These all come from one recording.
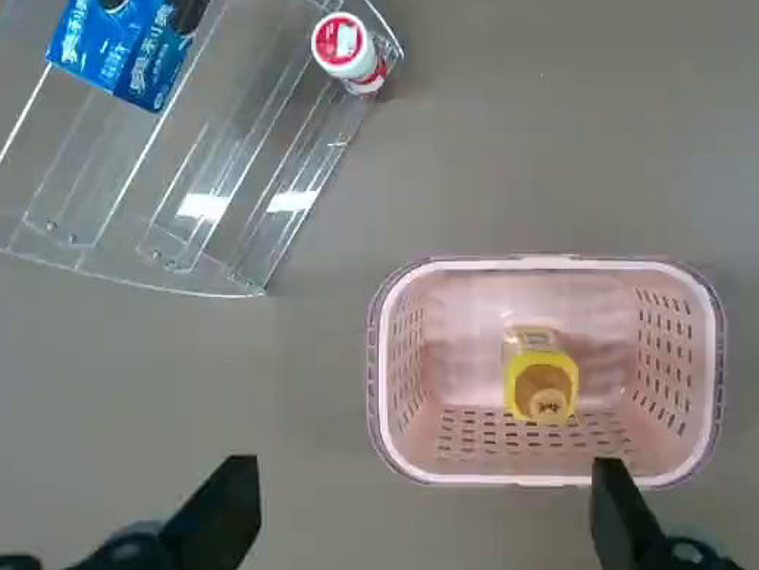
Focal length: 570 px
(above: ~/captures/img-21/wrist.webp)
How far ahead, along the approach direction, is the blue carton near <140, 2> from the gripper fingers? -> 10.1 inches or so.
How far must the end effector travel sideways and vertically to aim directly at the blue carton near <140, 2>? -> Needs 8.5 inches left and 8.3 inches up to point at the blue carton near <140, 2>.
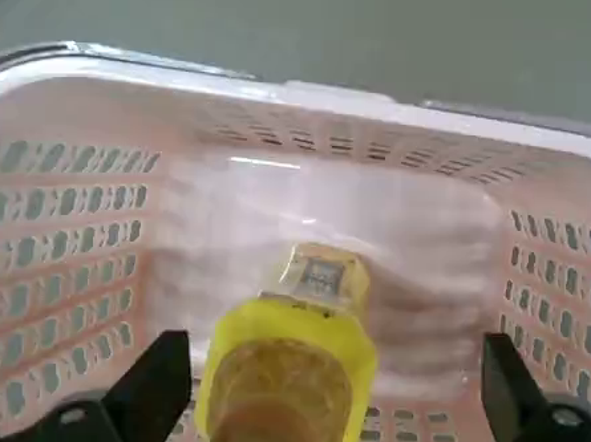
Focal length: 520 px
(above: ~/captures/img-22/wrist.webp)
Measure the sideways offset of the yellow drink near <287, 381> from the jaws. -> Close to 0.6 inches left.
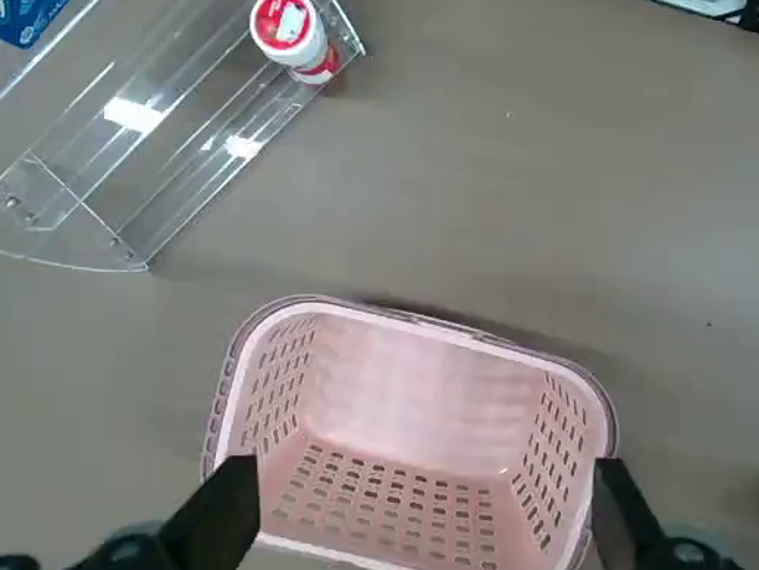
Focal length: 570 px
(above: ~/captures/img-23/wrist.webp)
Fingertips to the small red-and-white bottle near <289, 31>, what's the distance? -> I estimate 16.0 inches.
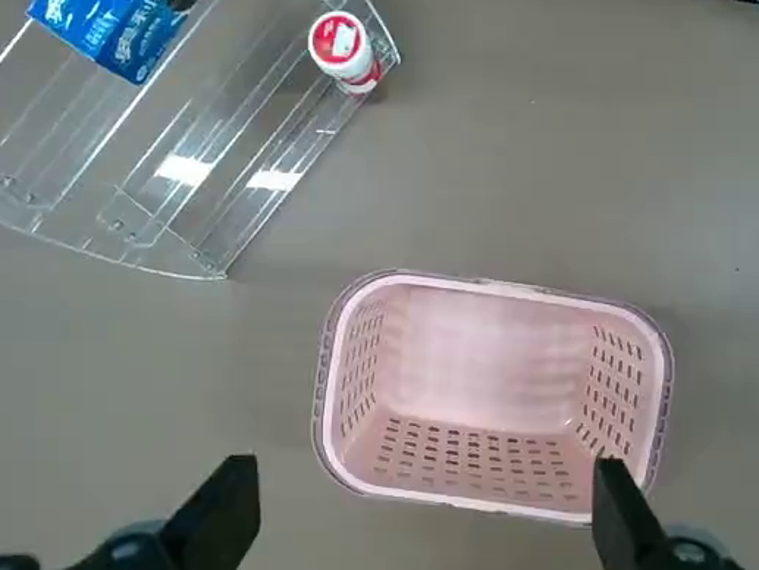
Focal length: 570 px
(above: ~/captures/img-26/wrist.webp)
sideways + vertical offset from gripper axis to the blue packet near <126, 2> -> Roughly 8.6 inches left and 8.2 inches up.
